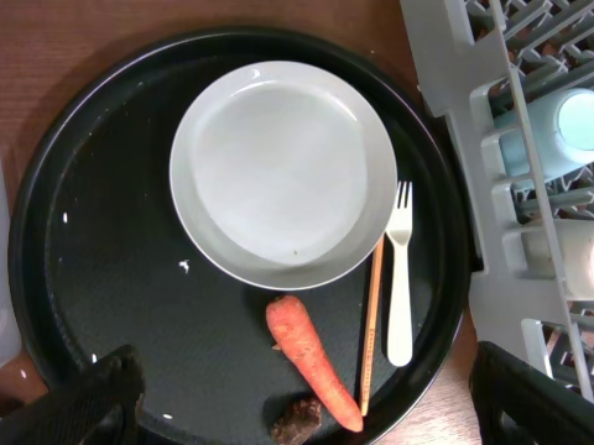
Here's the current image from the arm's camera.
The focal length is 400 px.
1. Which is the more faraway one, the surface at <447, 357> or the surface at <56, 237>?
The surface at <447, 357>.
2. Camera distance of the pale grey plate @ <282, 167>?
34.5 centimeters.
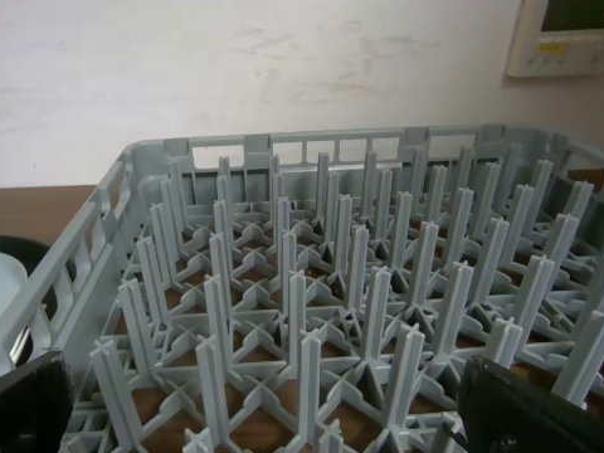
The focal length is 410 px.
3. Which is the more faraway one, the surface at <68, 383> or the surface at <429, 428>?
The surface at <429, 428>.
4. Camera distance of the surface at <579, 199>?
39.5 centimeters.
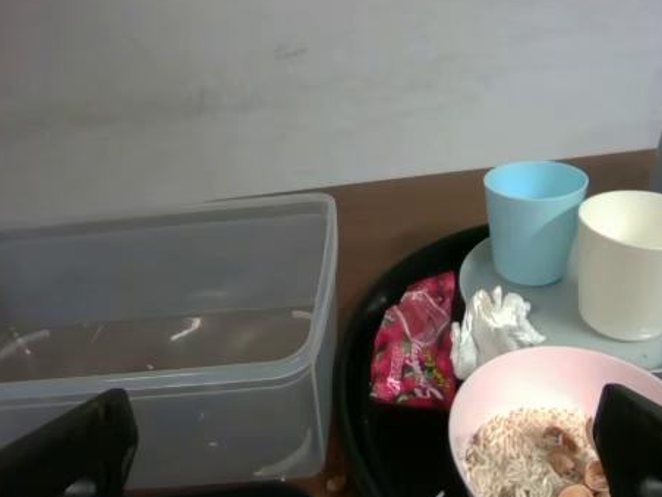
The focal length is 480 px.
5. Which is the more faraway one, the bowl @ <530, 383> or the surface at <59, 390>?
The bowl @ <530, 383>.
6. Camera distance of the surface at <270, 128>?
59.3 centimeters.
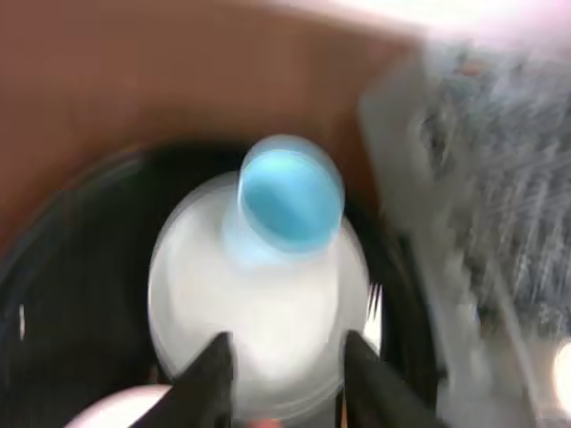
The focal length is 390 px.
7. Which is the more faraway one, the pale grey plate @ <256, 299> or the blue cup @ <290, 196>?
The pale grey plate.
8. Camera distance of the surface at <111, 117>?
32.9 centimeters.
